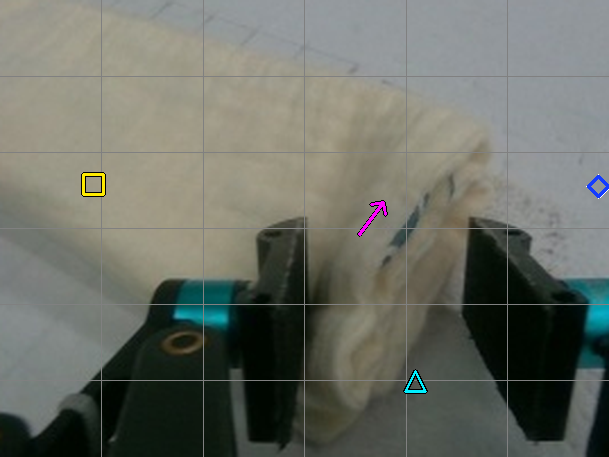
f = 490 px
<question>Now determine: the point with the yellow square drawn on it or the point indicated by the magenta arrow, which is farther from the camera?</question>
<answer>The point with the yellow square drawn on it lies farther out.</answer>
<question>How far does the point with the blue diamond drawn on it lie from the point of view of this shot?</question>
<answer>The point with the blue diamond drawn on it sits about 11.8 centimetres away.</answer>
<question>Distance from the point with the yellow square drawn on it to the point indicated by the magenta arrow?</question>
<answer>About 6.6 centimetres apart.</answer>
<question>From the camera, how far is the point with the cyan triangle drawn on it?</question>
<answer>The depth is 10.0 centimetres.</answer>
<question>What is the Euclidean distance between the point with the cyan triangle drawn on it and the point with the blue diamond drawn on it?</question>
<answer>6.8 centimetres or so.</answer>
